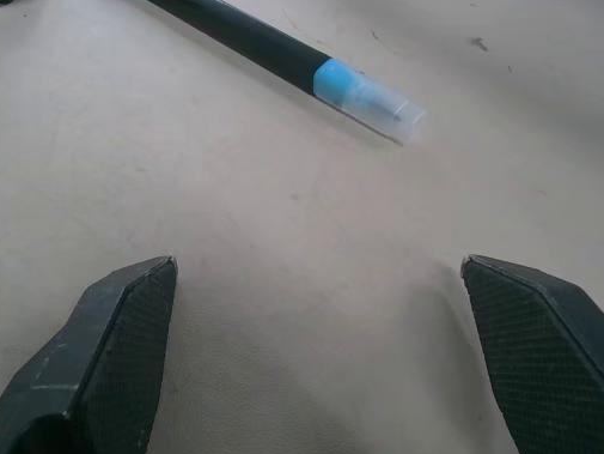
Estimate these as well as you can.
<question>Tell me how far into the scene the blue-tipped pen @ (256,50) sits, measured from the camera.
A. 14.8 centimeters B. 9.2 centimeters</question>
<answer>A. 14.8 centimeters</answer>
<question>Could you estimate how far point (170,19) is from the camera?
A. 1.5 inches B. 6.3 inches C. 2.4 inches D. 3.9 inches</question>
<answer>B. 6.3 inches</answer>
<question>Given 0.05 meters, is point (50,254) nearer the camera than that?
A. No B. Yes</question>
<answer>A. No</answer>
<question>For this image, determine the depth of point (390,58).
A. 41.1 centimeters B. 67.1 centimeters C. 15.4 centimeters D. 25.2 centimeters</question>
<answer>C. 15.4 centimeters</answer>
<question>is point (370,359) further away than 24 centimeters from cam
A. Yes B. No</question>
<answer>B. No</answer>
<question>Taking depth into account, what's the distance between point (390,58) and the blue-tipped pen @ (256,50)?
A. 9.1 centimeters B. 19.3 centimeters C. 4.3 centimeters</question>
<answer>C. 4.3 centimeters</answer>
